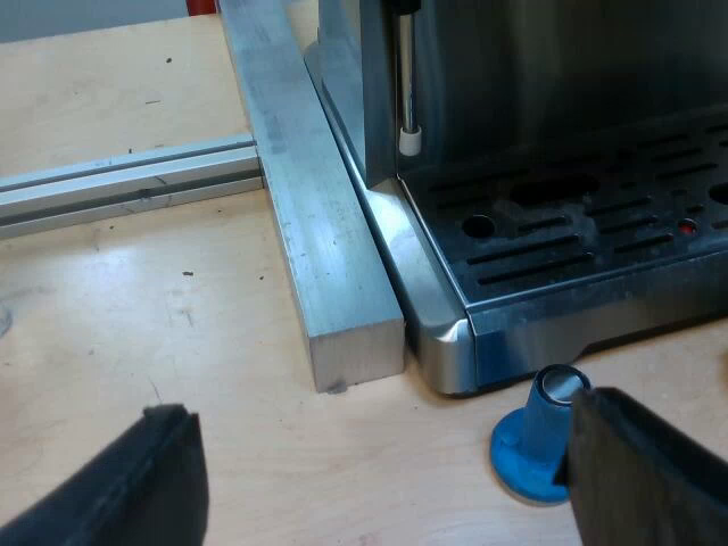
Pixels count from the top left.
Q: Tell me the distance from the viewpoint to the surface at (365, 339).
A: It's about 36.1 cm away.
Q: How far is the surface at (386, 82) from where the picture was taken?
A: I'd estimate 37.9 cm.
Q: What's the distance to the surface at (130, 456) from the camera position?
A: 9.5 cm or so.
Q: If you measured from the camera, would the surface at (6, 115) or the surface at (421, 67) be closer?
A: Should be the surface at (421, 67).
Q: Distance of the surface at (502, 193) from the lens?
A: Somewhere near 41.0 cm.
Q: Camera distance of the surface at (532, 120)?
A: About 42.7 cm.
